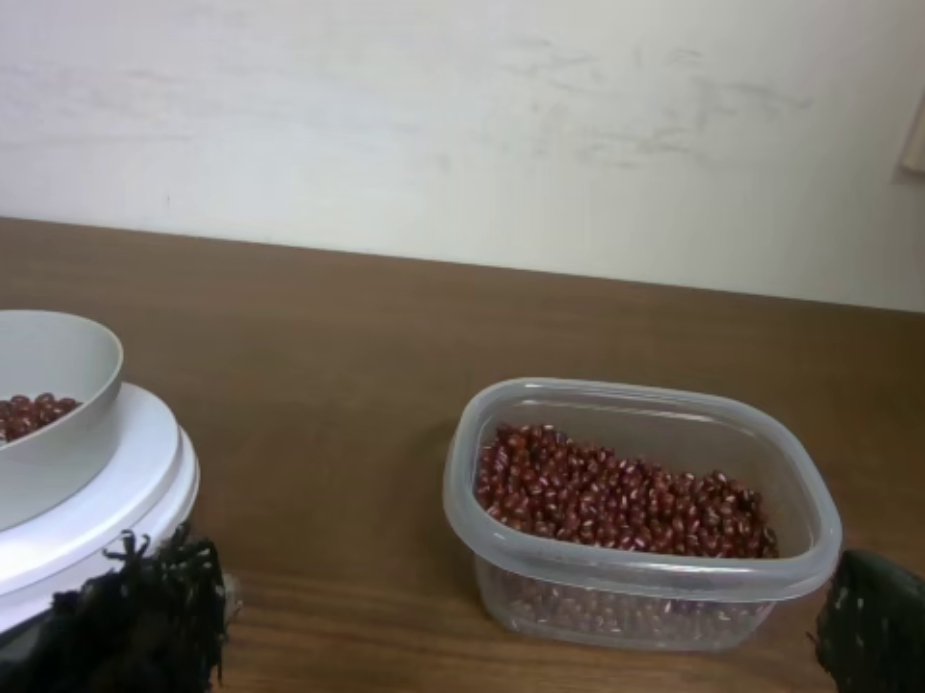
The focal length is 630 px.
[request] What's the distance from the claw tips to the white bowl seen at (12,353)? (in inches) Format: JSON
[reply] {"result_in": 13.0}
